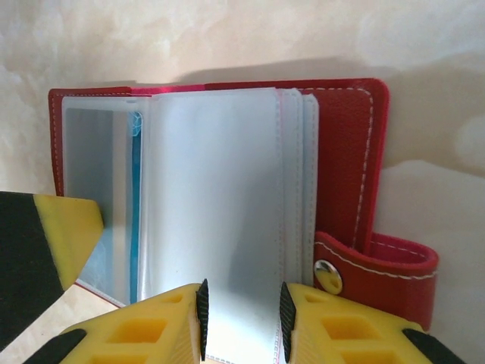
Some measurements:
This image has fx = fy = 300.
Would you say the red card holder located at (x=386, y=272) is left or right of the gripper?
Pretty sure it's right.
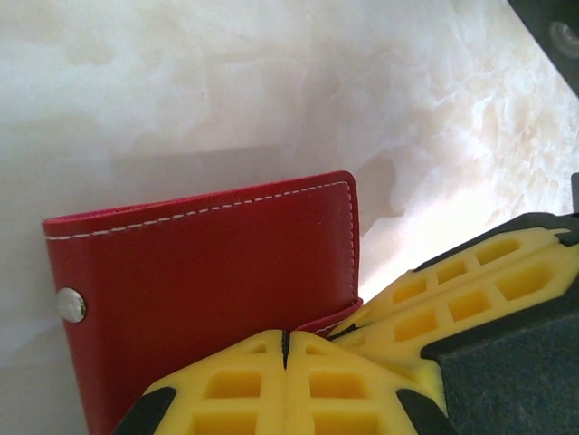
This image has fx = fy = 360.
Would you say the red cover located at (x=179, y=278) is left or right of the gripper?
Pretty sure it's left.
